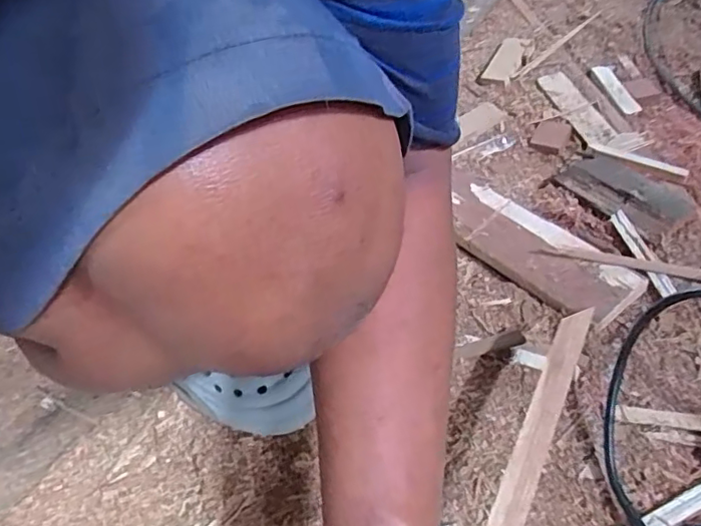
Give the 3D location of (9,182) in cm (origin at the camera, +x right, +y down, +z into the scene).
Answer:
(-8.4, -2.0, 15.3)

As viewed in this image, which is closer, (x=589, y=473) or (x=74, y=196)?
(x=74, y=196)

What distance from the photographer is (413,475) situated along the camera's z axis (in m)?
0.285

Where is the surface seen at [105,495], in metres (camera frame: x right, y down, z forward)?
(-0.193, 0.184, 0.499)

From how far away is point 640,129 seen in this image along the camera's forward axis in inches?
27.62

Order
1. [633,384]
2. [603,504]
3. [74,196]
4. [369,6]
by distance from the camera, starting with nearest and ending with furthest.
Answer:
[74,196] → [369,6] → [603,504] → [633,384]

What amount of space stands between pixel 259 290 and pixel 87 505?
0.417m

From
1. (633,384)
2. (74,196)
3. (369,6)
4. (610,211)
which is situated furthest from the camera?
(610,211)

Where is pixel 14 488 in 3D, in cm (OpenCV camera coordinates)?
(-27.2, 18.3, 51.7)

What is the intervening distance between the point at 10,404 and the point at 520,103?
26.32 inches

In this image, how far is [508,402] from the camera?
50.1cm

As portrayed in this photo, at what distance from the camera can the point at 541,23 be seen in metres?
0.909

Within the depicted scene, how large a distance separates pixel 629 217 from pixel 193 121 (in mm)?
547

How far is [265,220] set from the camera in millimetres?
158

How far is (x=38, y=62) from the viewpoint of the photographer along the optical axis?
15.2 cm

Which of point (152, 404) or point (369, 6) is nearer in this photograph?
point (369, 6)

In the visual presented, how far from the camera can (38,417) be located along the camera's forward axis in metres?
0.567

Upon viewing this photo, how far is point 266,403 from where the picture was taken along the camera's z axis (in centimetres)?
47.9

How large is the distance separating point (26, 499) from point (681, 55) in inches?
36.00

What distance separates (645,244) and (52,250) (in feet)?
1.786

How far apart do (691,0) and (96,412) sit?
3.175 ft

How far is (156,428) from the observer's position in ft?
1.737

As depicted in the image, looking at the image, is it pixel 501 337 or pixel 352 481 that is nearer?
pixel 352 481
